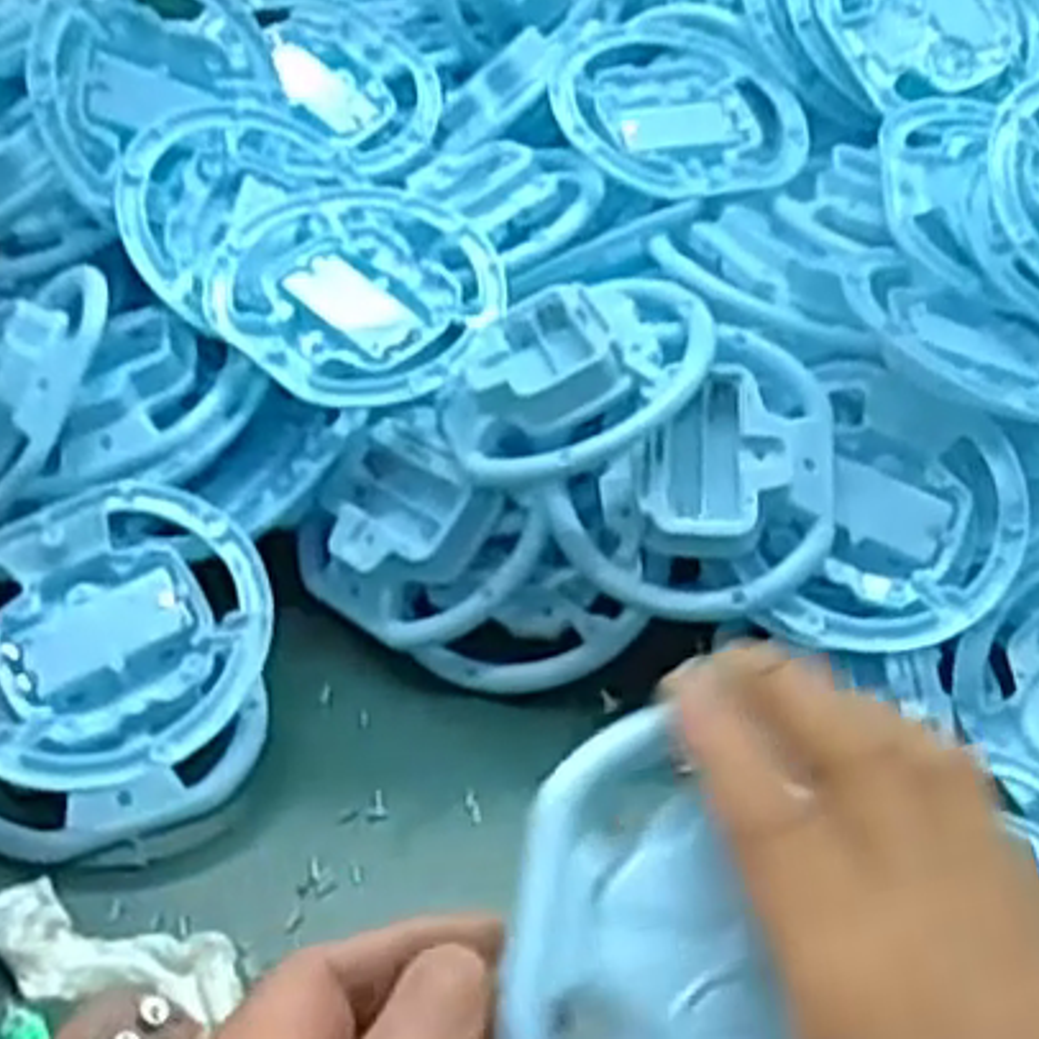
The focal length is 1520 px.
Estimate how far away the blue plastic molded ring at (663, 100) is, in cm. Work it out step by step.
Edge pixels: (556, 69), (808, 160)
Real span ≈ 11.1 cm
Span in the image = sqrt((808 - 556)^2 + (160 - 69)^2) = 268 px
Distance from the camera = focal length * real span / span in the image = 1520 * 11.1 / 268 = 63.0 cm
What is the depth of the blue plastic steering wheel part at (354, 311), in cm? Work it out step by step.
Edge pixels: (204, 297), (507, 297)
Real span ≈ 11.3 cm
Span in the image = 507 - 204 = 303 px
Distance from the camera = focal length * real span / span in the image = 1520 * 11.3 / 303 = 56.7 cm
